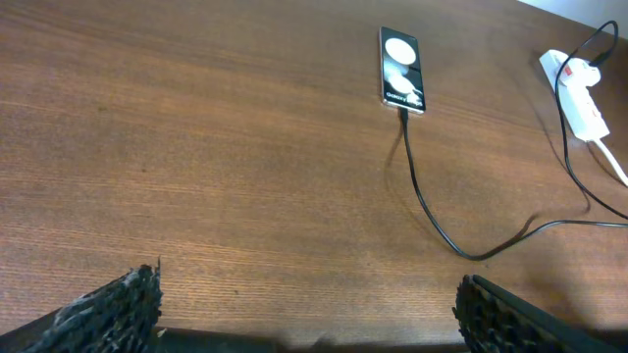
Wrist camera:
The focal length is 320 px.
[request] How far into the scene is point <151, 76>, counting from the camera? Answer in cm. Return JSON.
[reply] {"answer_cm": 36.1}
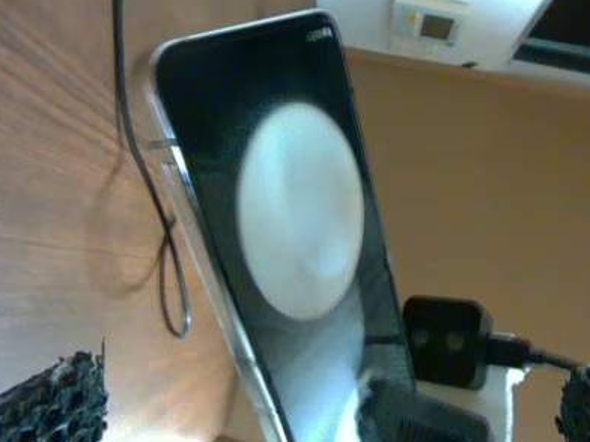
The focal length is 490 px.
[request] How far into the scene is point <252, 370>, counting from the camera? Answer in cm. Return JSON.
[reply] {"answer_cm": 11.3}
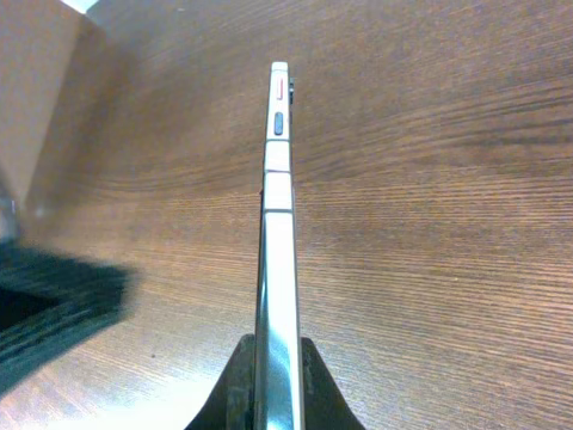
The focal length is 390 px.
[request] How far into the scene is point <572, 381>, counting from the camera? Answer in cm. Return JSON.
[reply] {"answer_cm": 16.7}
